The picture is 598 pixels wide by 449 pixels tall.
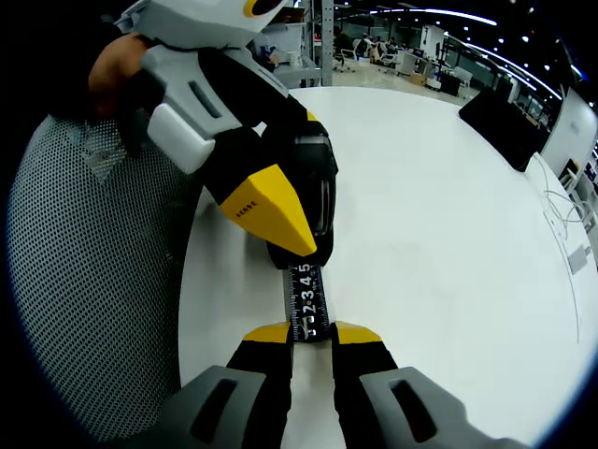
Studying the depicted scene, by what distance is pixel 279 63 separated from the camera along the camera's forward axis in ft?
2.597

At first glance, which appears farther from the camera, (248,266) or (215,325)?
(248,266)

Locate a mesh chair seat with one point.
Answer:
(104, 282)

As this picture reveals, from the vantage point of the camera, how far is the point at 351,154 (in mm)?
221

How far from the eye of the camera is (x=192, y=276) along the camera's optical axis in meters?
0.144

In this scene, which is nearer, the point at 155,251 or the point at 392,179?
the point at 155,251

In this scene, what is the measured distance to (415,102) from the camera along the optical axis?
1.162 feet

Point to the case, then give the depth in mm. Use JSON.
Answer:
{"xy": [304, 192], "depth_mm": 105}

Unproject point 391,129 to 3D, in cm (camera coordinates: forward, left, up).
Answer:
(26.2, -13.2, 15.6)

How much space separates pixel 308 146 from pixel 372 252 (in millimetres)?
95

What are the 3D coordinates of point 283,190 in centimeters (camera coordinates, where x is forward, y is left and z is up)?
(8.9, 1.0, 1.8)

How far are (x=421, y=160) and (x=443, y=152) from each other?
0.215ft

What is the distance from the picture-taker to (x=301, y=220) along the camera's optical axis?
0.316ft

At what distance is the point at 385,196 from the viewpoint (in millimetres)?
183

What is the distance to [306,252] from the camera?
0.102 metres

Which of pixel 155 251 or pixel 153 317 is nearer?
pixel 153 317

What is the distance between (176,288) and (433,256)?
9.07 inches

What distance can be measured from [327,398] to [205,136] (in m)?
0.157

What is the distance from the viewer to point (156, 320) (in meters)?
0.119
